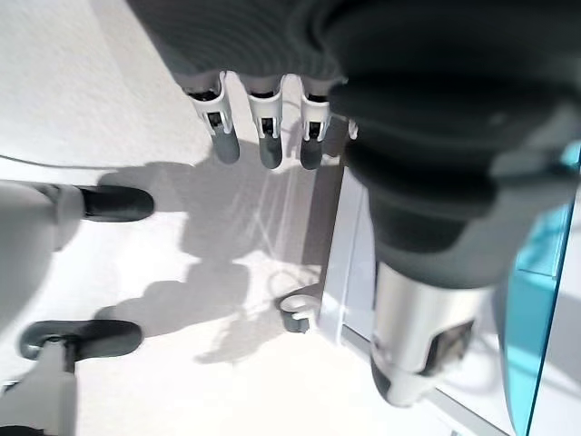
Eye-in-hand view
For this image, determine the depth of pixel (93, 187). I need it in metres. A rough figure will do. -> Roughly 0.55 m
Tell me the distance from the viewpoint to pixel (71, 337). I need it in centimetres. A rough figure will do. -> Roughly 55 cm
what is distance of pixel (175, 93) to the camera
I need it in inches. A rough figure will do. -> Roughly 26 in
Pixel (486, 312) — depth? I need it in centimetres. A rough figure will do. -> Roughly 35 cm
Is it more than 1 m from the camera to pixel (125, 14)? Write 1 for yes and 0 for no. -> 0
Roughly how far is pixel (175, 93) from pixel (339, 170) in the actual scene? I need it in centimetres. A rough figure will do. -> Roughly 46 cm
